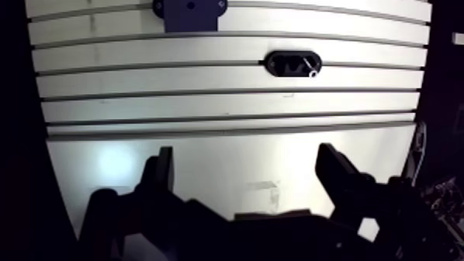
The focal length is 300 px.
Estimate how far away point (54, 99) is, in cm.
51.1
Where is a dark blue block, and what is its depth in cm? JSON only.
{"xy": [189, 5], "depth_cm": 38.8}
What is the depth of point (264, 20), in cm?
46.5
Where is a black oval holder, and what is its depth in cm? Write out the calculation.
Location: (294, 63)
Endpoints: (291, 50), (291, 77)
Span in pixels = 77 - 50 = 27 px
Actual span ≈ 4.6 cm
Distance = focal length · actual span / span in pixels = 300 · 4.6 / 27 = 51.1 cm
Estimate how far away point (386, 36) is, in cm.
47.5
